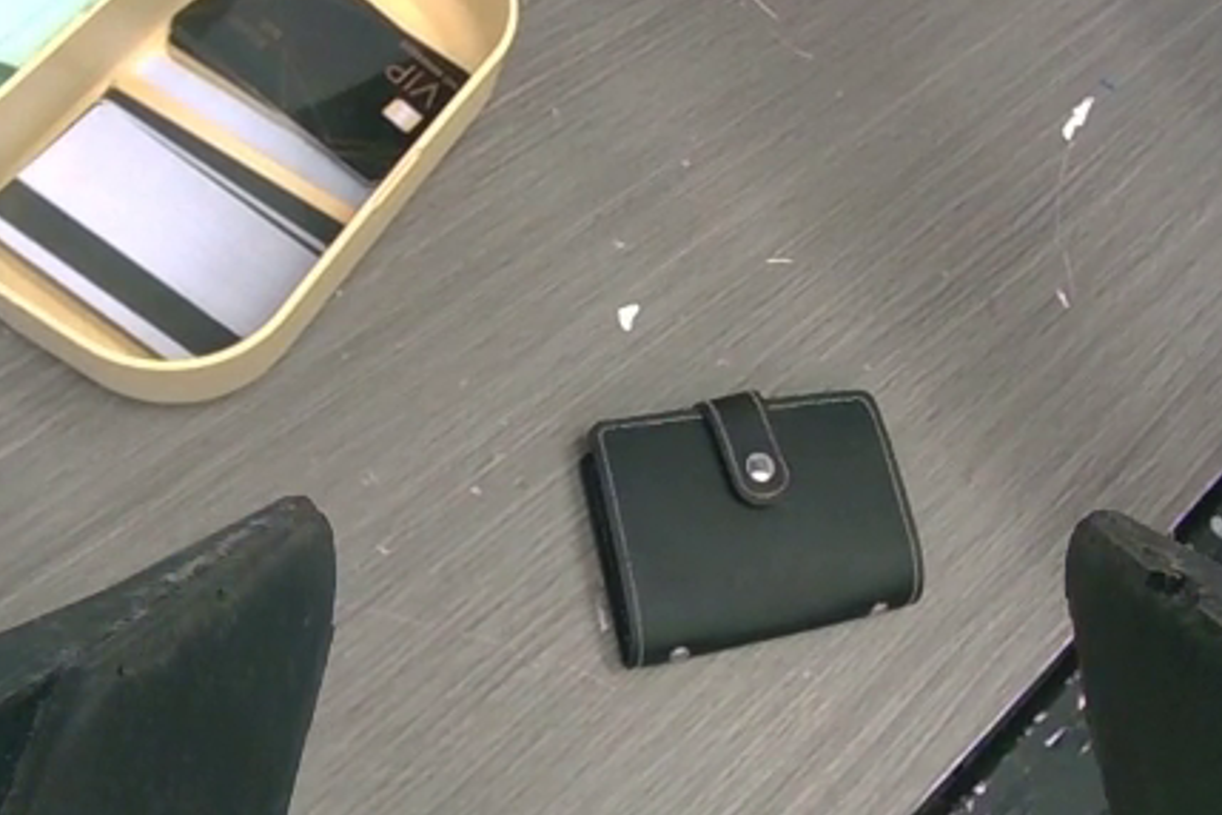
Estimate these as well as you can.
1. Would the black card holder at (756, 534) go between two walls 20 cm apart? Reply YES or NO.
YES.
